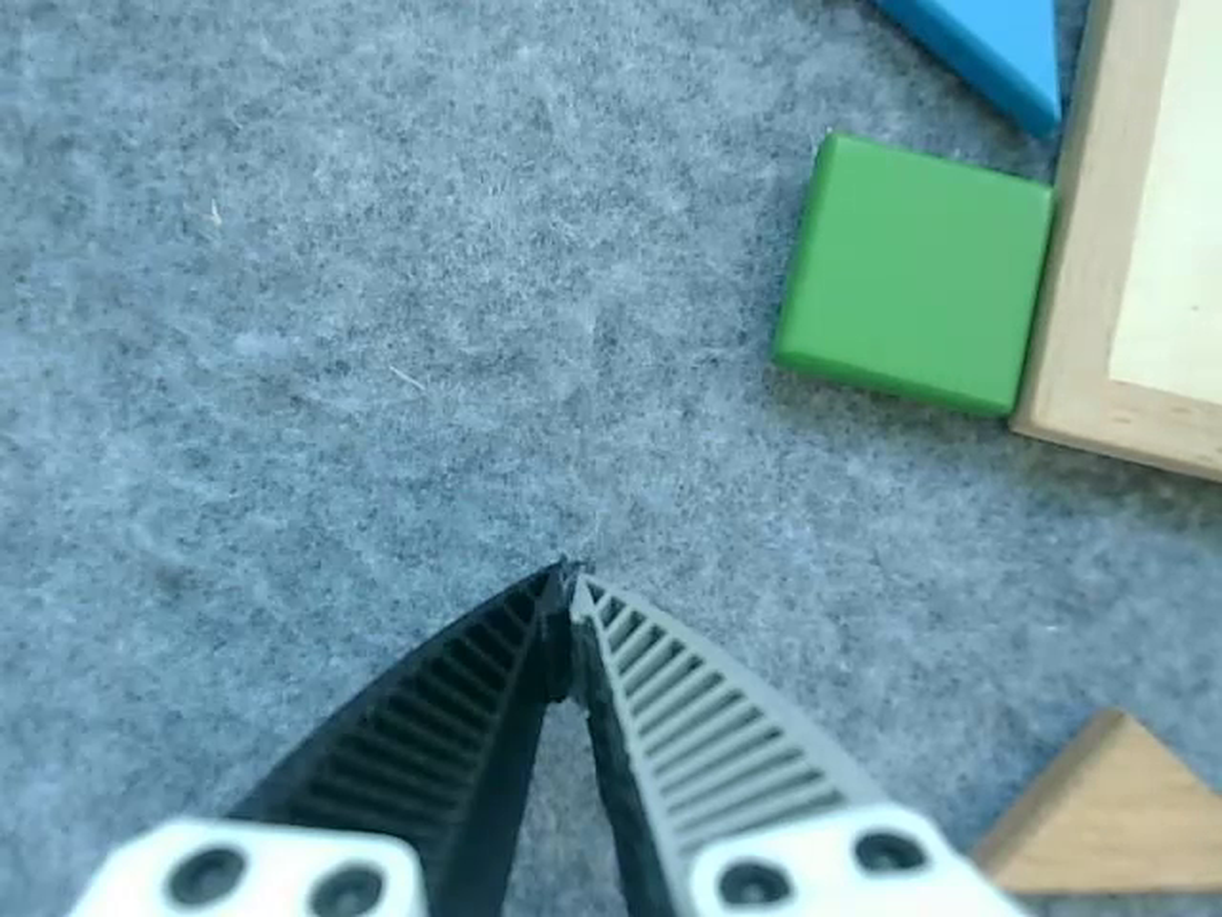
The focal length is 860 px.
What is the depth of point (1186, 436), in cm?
12.4
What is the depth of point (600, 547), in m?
0.133
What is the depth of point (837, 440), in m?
0.133
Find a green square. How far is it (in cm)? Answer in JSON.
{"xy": [913, 274], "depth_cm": 12.5}
